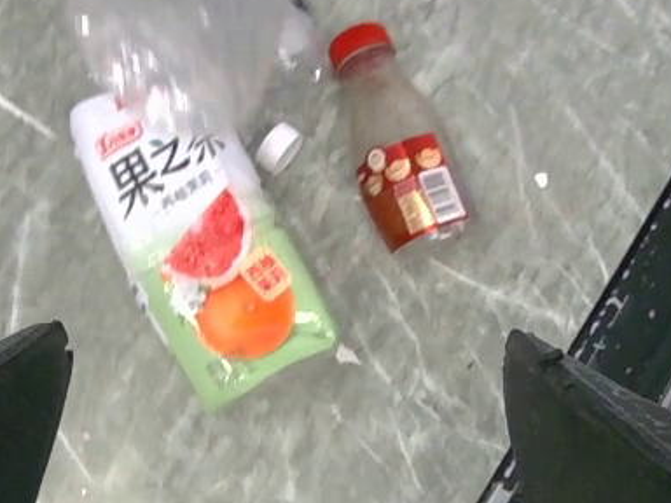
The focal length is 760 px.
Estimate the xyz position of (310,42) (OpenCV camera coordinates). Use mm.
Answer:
(-15, -124, 450)

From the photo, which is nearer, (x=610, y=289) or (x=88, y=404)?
(x=88, y=404)

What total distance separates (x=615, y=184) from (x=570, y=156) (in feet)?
0.12

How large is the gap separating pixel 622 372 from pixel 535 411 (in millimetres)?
379

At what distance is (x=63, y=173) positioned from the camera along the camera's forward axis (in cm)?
44.6

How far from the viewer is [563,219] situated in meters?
0.50

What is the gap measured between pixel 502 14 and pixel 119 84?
279mm

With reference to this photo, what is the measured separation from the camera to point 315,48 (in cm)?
45.7

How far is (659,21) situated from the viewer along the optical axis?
551 millimetres

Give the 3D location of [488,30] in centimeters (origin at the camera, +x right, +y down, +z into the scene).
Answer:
(10.5, -15.2, 52.4)

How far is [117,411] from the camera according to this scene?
41.8 centimetres

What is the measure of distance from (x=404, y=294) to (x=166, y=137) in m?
0.17

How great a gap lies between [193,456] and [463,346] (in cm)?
17.4

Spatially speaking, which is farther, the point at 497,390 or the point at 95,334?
the point at 497,390

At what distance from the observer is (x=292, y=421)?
0.43 meters

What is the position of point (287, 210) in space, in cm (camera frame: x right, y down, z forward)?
(-3.0, -2.5, 46.5)

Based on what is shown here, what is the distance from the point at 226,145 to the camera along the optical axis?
0.39 metres

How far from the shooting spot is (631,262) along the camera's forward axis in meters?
0.50

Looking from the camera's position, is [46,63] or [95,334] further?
[46,63]

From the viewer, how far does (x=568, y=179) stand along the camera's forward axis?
0.51 m

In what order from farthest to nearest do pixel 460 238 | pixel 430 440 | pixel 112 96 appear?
pixel 460 238, pixel 430 440, pixel 112 96

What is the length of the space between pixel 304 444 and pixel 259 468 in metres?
0.03

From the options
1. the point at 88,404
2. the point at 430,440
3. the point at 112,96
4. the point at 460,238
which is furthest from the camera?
the point at 460,238
